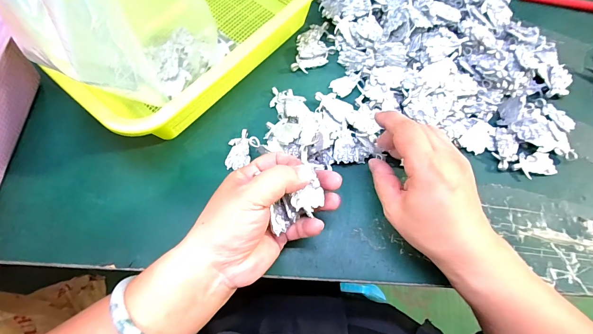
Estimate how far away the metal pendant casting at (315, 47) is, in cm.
35.9
